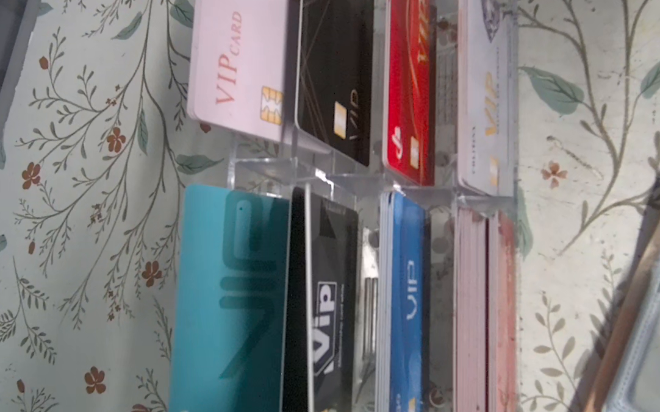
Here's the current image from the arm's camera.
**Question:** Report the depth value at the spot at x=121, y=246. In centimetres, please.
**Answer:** 25.9

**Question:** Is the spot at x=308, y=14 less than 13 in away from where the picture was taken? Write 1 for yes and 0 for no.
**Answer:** 1

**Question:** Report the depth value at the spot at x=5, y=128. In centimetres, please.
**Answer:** 30.2

